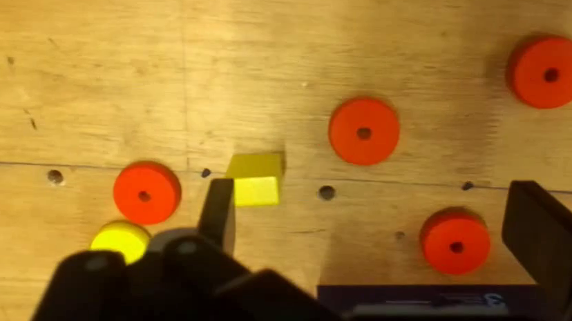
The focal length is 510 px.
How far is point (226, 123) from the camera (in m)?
0.278
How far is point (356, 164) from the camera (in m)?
0.279
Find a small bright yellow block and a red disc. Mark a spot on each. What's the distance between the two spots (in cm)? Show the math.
Small bright yellow block: pixel (255, 168), depth ≈ 26.3 cm
Red disc: pixel (148, 185), depth ≈ 28.4 cm
Gap in the image plane ≈ 6.2 cm
Depth gap = 28.4 - 26.3 = 2.1 cm
Straight-line distance = sqrt(gap in the image plane^2 + depth gap^2) = sqrt(6.2^2 + 2.1^2) = 6.5 cm
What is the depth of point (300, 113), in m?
0.273
